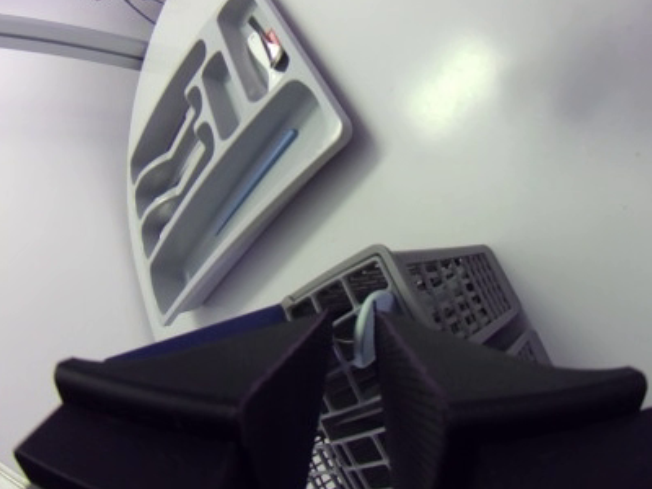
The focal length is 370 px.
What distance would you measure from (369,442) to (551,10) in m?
0.270

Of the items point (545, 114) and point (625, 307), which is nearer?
point (625, 307)

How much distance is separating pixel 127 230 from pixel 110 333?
9.63 inches

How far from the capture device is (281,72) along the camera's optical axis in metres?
0.343

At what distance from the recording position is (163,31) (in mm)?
621

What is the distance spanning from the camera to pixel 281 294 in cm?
36.0

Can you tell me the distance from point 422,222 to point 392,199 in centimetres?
3.1

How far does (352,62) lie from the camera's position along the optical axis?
28.7 centimetres

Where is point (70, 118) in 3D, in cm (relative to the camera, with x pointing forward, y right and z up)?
(76.4, -68.2, 31.5)

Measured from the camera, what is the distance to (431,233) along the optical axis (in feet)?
0.810

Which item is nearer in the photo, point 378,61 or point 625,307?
point 625,307

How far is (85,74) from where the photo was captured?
0.865 meters

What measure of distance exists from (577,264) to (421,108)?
15.2cm

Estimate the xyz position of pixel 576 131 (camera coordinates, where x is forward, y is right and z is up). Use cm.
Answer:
(17.4, 14.6, 6.5)

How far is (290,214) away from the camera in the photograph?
345 mm

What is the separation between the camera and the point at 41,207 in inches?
24.02
